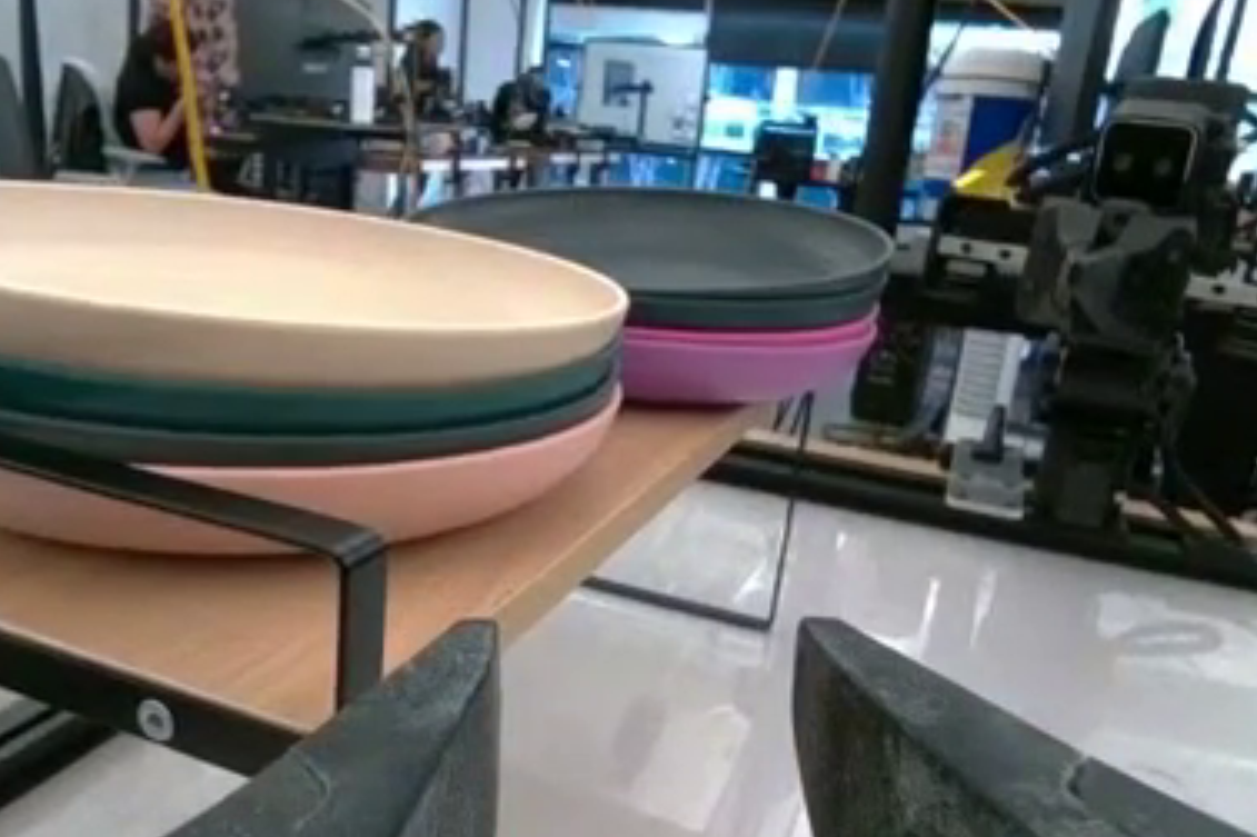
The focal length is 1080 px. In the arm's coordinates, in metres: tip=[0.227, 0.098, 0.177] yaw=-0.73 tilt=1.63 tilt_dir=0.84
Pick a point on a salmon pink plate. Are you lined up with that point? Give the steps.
Salmon pink plate: at (438, 495)
Spot straight below the gripper: below the image
Error right in the image ≈ -0.033 m
Error up in the image ≈ 0.114 m
Image right, in the arm's axes = (cos(yaw), sin(yaw)) = (cos(-0.73), sin(-0.73)) = (0.745, -0.667)
Image up, in the arm's axes = (-sin(yaw), cos(yaw)) = (0.667, 0.745)
Move = error right · image right + error up · image up = -0.033 · (0.745, -0.667) + 0.114 · (0.667, 0.745) = (0.051, 0.107) m
New position = tip + move = (0.227, 0.098) + (0.051, 0.107) = (0.278, 0.205) m
Length of the move = √(0.051² + 0.107²) = 0.119 m
Lined up (within 0.02 m)? 0.119 ≥ 0.02, so no
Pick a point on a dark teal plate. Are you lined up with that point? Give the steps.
Dark teal plate: at (198, 405)
Spot straight below the gripper: below the image
Error right in the image ≈ -0.073 m
Error up in the image ≈ 0.088 m
Image right, in the arm's axes = (cos(yaw), sin(yaw)) = (cos(-0.73), sin(-0.73)) = (0.745, -0.667)
Image up, in the arm's axes = (-sin(yaw), cos(yaw)) = (0.667, 0.745)
Move = error right · image right + error up · image up = -0.073 · (0.745, -0.667) + 0.088 · (0.667, 0.745) = (0.004, 0.114) m
New position = tip + move = (0.227, 0.098) + (0.004, 0.114) = (0.231, 0.212) m
Length of the move = √(0.004² + 0.114²) = 0.114 m
Lined up (within 0.02 m)? 0.114 ≥ 0.02, so no
